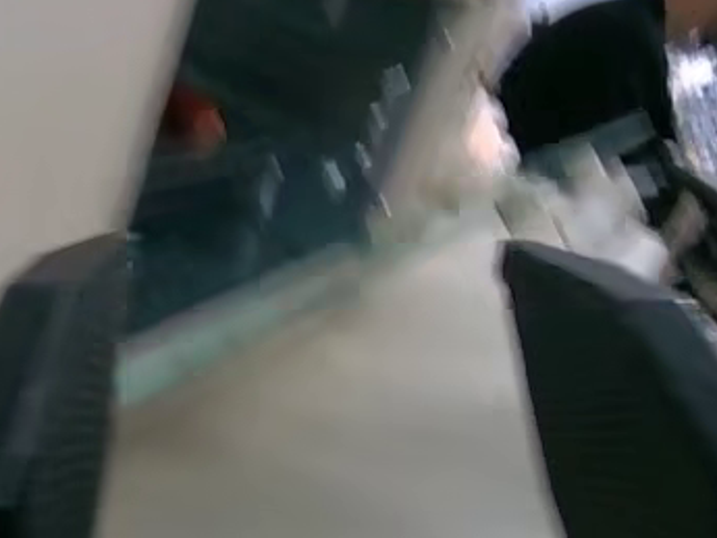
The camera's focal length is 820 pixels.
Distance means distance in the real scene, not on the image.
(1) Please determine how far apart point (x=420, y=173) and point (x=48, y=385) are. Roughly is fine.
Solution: That's roughly 39cm.
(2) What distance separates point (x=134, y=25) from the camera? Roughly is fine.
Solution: I'd say 18cm.
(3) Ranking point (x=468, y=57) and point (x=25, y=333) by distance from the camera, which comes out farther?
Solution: That would be point (x=468, y=57).
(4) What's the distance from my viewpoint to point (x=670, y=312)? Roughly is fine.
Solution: Somewhere near 8cm.
